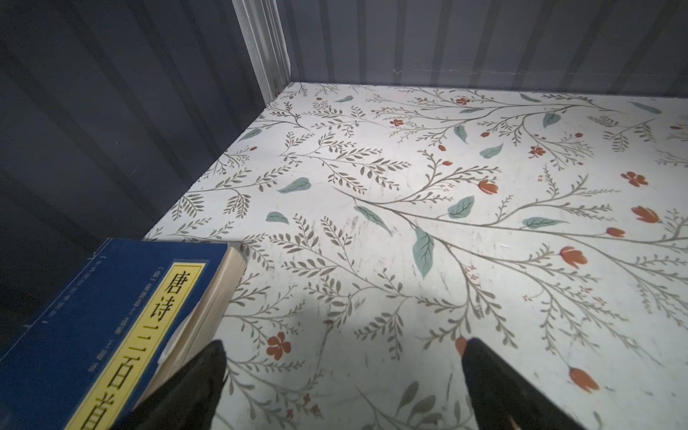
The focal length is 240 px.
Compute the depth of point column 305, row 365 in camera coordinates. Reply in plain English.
Its depth is about 13.9 cm.
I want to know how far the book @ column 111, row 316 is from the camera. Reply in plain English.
About 15.4 cm.
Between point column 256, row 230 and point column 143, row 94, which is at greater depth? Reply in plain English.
Point column 143, row 94 is the farther one.
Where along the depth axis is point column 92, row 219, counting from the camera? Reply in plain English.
That's 22.6 cm.
